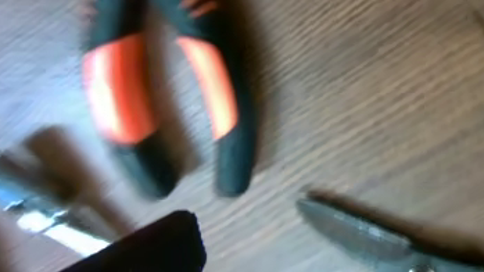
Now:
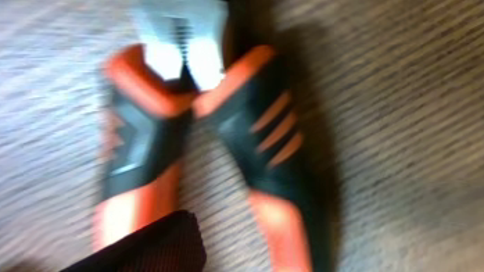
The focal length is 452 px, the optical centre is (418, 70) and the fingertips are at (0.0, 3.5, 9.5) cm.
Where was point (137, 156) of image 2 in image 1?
[107, 20]
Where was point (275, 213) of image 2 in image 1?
[199, 50]
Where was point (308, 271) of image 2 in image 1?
[230, 96]
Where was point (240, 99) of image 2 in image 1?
out of view
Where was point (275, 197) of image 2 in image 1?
[198, 39]
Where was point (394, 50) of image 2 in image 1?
out of view
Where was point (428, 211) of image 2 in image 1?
[318, 58]
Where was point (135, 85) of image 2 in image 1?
out of view
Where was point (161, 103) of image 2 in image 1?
out of view
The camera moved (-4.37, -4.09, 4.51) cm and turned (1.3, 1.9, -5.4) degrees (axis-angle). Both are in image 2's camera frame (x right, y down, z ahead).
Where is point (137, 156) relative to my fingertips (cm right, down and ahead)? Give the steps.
Same point in image 1: (107, 20)
Lens distortion: small
Without the rotation = (107, 20) rotated by (-1.3, -1.9, 5.4) degrees = (91, -1)
Shift in y = -1 - 156 = -157 px
Pixels from centre = -1 - 70 = -71 px
Depth = (focal length * move down - pixels from centre * move ahead) / shift = (452 * (-4.09) - (-71) * 4.51) / (-157) = (-1848.68 - (-320.21)) / (-157) = -1528.47 / (-157) = 9.7 cm
Right of the camera = (x - centre x) * depth / focal length = (137 - 418) * 9.7 / 452 = -6.0 cm
Down from the camera = (y - centre y) * depth / focal length = (156 - 70) * 9.7 / 452 = 1.8 cm
Offset = (right, down, depth) - fingertips = (-6.0, 1.8, 9.7) - (0.0, 3.5, 9.5) = (-6.0, -1.7, 0.2) cm
Between the fingers? no
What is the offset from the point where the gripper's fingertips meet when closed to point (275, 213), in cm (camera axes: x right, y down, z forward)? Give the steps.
Same point in image 1: (199, 50)
Lens distortion: small
Without the rotation = (199, 50) rotated by (-1.3, -1.9, 5.4) degrees = (183, 38)
Shift in y = 38 - 213 = -175 px
Pixels from centre = 38 - 70 = -32 px
Depth = (focal length * move down - pixels from centre * move ahead) / shift = (452 * (-4.09) - (-32) * 4.51) / (-175) = (-1848.68 - (-144.32)) / (-175) = -1704.36 / (-175) = 9.7 cm
Right of the camera = (x - centre x) * depth / focal length = (275 - 418) * 9.7 / 452 = -3.1 cm
Down from the camera = (y - centre y) * depth / focal length = (213 - 70) * 9.7 / 452 = 3.1 cm
Offset = (right, down, depth) - fingertips = (-3.1, 3.1, 9.7) - (0.0, 3.5, 9.5) = (-3.1, -0.4, 0.2) cm
Between the fingers? maybe
